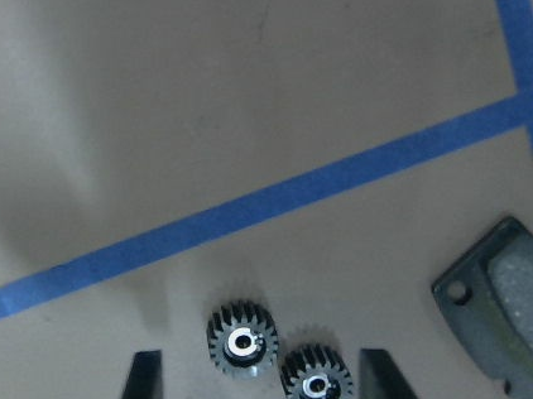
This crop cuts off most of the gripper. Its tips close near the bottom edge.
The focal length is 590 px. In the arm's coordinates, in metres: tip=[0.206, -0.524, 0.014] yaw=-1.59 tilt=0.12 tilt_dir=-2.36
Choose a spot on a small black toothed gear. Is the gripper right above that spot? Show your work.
Small black toothed gear: at (243, 336)
Going straight down, the gripper lands at: (248, 344)
Error right in the picture ~ -0.001 m
Error up in the picture ~ 0.003 m
Picture right, in the arm's axes = (cos(yaw), sin(yaw)) = (cos(-1.59), sin(-1.59)) = (-0.019, -1.000)
Picture up, in the arm's axes = (-sin(yaw), cos(yaw)) = (1.000, -0.019)
Move = error right * picture right + error up * picture up = -0.001 * (-0.019, -1.000) + 0.003 * (1.000, -0.019) = (0.003, 0.001) m
Goal = tip + move = (0.206, -0.524) + (0.003, 0.001) = (0.209, -0.523) m
Length of the move = sqrt(0.003**2 + 0.001**2) = 0.003 m
Lined up (within 0.02 m)? 0.003 < 0.02, so yes
